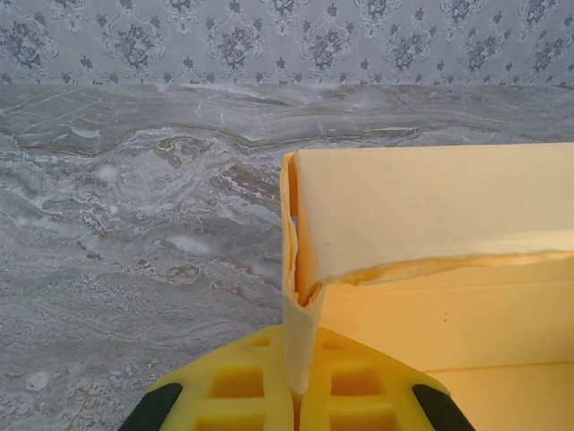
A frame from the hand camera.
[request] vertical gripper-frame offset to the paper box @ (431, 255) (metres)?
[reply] Up by 0.043 m.
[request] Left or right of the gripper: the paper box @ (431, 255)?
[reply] Right.
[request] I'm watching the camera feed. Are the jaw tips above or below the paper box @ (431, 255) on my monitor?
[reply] Below.
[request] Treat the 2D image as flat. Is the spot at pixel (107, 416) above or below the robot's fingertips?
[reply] Below.
